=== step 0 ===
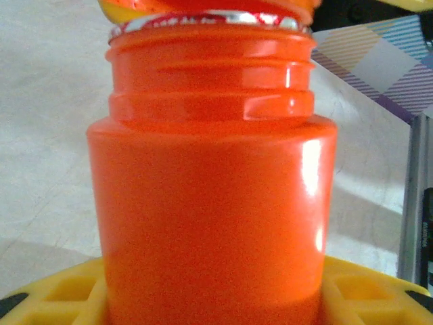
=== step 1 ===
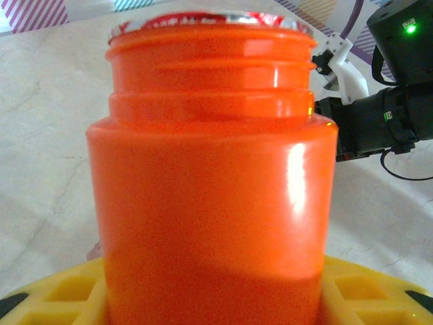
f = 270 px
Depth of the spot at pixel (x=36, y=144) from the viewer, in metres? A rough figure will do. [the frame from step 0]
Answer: About 0.28 meters from the camera.
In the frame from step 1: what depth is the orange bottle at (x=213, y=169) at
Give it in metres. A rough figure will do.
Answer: Roughly 0.05 meters from the viewpoint.
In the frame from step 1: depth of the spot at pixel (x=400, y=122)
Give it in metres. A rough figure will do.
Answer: Maybe 0.23 meters.
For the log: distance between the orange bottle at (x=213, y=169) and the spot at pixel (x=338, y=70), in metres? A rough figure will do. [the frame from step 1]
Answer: I'd say 0.29 meters.
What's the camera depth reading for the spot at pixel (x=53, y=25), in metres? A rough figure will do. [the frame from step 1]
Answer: Maybe 0.45 meters.
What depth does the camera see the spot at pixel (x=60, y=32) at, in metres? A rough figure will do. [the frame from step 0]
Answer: Close to 0.37 meters.
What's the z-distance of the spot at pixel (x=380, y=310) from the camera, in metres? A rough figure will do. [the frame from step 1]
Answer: Approximately 0.05 meters.
